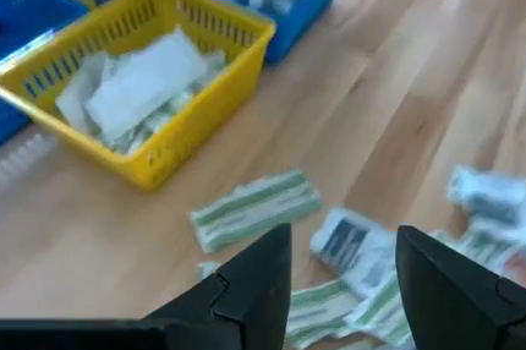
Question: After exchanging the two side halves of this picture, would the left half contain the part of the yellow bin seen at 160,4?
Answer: no

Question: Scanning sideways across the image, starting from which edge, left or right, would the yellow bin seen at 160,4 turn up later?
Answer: right

